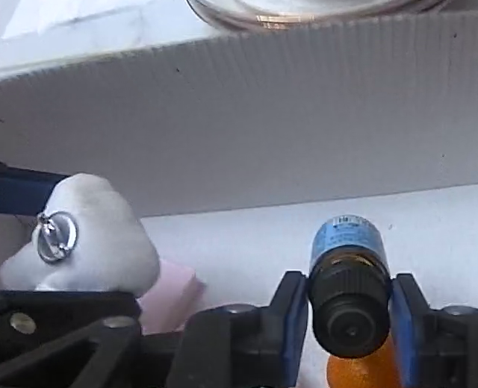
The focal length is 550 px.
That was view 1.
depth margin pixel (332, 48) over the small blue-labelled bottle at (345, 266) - 3.5 inches
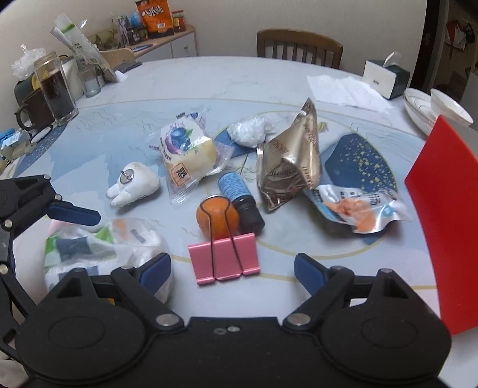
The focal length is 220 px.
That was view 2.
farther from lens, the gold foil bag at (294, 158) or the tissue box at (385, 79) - the tissue box
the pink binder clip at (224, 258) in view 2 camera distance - 6.6 inches
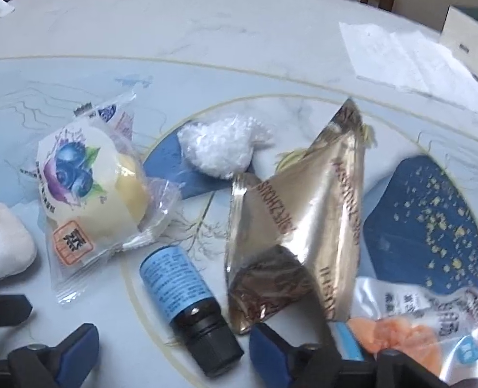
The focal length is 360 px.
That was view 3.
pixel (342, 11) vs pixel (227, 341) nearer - pixel (227, 341)
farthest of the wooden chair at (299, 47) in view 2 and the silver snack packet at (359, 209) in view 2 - the wooden chair
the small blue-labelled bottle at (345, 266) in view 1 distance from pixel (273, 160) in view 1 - 5.7 inches
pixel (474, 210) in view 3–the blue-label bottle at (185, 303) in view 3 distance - 9.1 inches
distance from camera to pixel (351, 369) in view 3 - 3.3 inches
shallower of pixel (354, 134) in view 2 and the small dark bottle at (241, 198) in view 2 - the small dark bottle at (241, 198) in view 2
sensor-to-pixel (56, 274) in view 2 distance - 4.7 inches
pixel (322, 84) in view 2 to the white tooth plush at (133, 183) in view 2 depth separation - 7.9 inches
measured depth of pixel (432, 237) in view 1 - 10.2 inches
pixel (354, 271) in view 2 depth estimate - 6.8 inches
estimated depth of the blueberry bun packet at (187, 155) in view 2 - 8.6 inches
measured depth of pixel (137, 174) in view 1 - 11.2 inches
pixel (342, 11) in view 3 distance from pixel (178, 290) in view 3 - 18.7 inches
